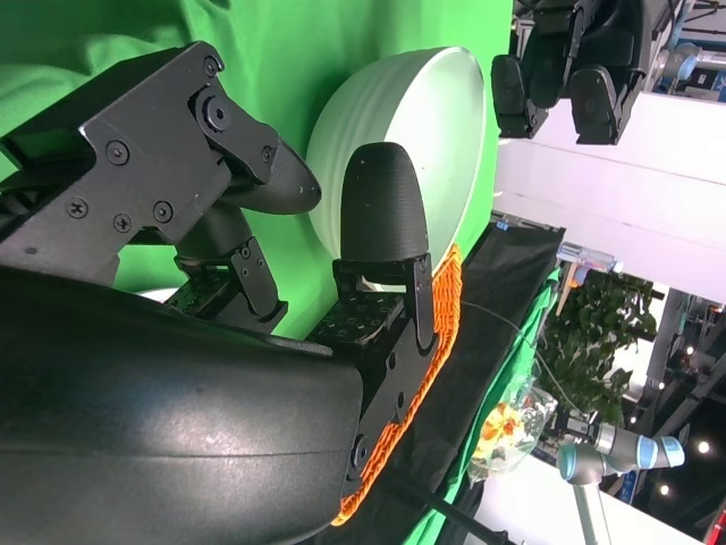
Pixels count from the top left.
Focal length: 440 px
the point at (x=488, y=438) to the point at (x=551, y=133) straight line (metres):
1.82
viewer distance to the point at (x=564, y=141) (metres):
2.27
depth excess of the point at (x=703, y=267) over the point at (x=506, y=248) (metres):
0.99
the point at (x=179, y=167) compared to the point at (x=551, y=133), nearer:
point at (x=179, y=167)
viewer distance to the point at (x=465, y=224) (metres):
0.72
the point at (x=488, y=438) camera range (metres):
1.01
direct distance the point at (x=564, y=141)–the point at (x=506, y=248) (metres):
1.35
